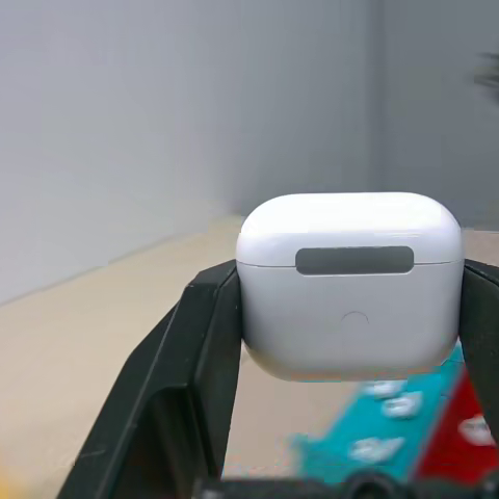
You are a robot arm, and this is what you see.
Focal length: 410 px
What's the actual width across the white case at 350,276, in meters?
0.048
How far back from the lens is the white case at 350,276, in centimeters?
8.4
